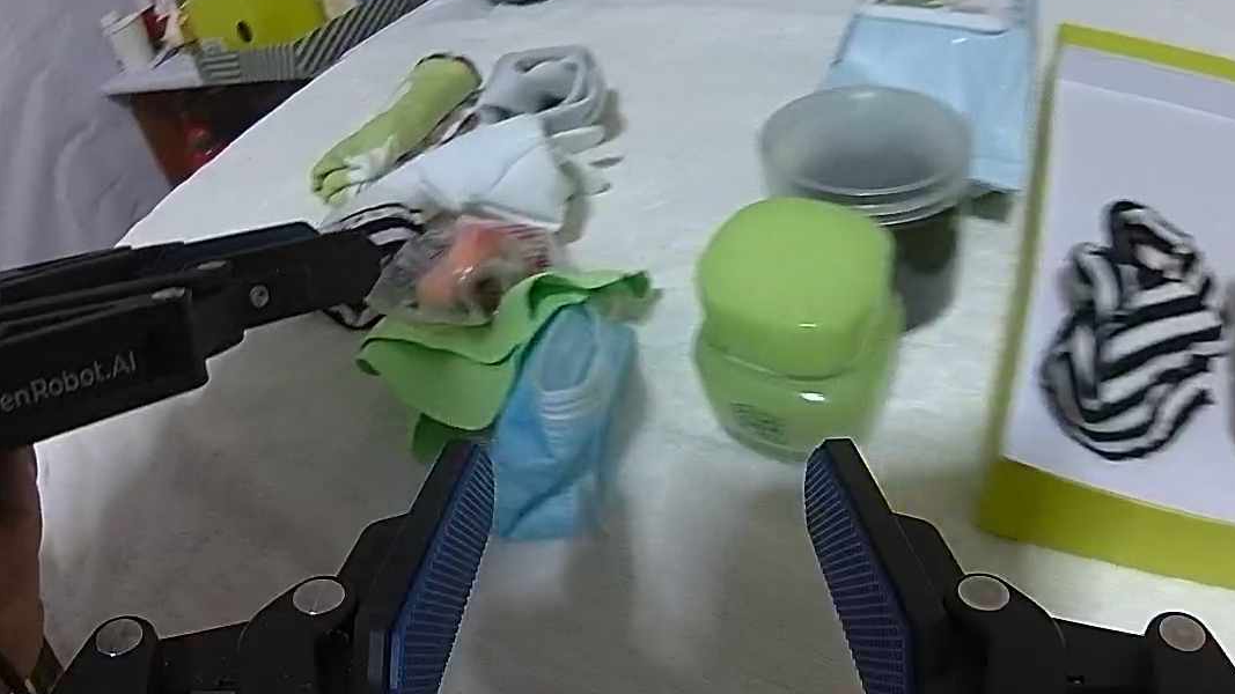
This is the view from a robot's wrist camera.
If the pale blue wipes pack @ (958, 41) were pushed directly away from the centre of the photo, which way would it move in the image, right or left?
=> right
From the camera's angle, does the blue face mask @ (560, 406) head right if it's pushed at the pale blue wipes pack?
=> yes
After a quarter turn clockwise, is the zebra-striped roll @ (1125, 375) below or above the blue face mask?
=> below
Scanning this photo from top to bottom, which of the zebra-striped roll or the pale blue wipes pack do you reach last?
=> the zebra-striped roll
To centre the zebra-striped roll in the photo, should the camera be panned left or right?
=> right
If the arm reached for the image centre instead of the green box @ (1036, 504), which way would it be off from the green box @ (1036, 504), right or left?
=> left
